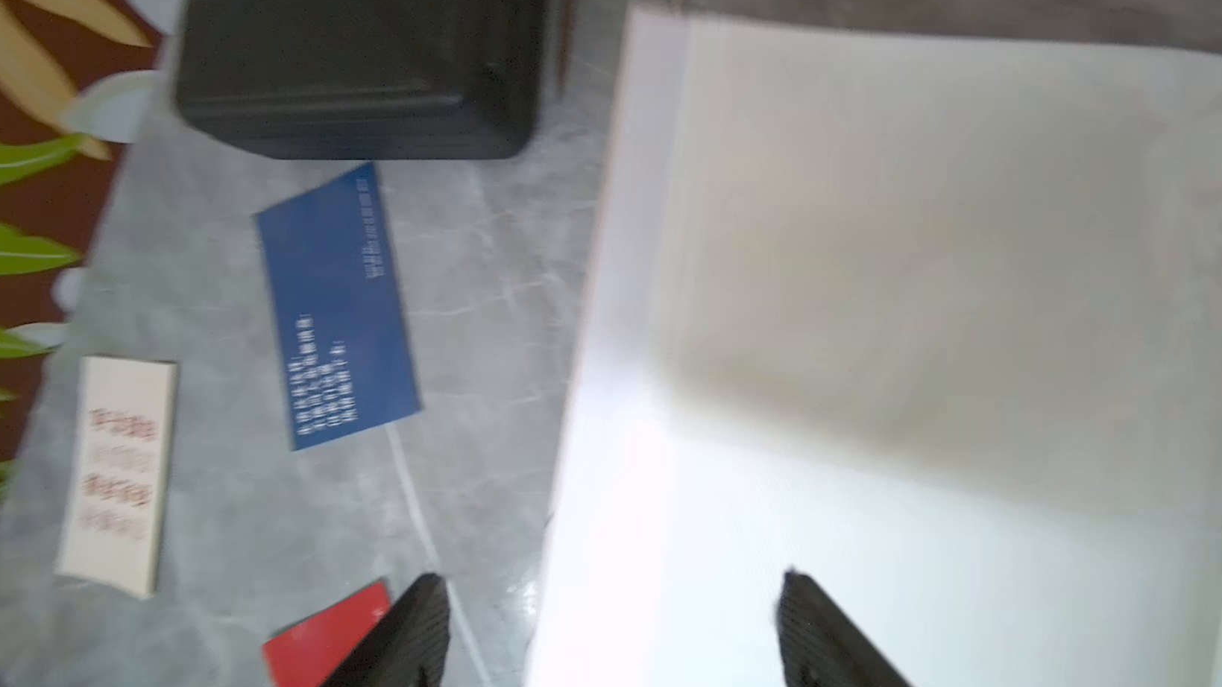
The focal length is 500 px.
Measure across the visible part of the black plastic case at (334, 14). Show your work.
Real size ≈ 18.6 cm
Edge pixels: (186, 14), (543, 14)
Size in the image = 543 − 186 = 357 px
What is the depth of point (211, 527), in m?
0.318
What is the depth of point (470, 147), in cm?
25.2
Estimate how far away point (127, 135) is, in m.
0.411
